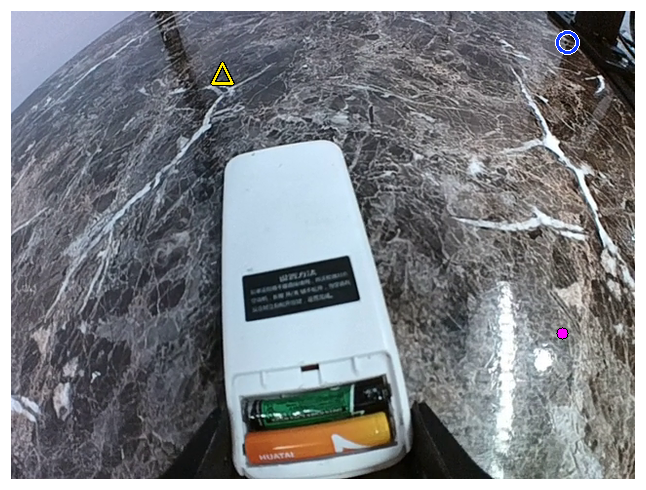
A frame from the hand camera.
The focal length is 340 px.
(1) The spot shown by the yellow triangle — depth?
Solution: 9 inches.
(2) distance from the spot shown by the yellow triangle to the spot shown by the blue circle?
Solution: 15 inches.
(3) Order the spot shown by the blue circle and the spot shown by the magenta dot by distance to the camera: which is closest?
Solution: The spot shown by the magenta dot.
